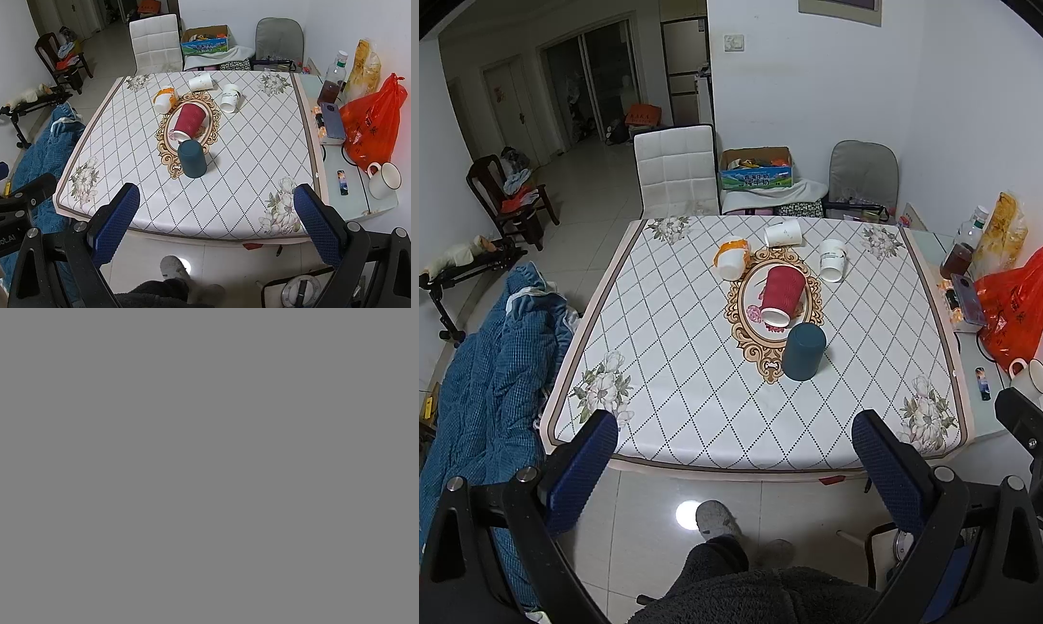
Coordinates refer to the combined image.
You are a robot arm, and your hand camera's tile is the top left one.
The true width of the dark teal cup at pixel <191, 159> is seven centimetres.
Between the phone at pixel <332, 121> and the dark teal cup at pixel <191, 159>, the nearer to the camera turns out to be the dark teal cup.
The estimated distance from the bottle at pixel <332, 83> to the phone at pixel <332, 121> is sixteen centimetres.
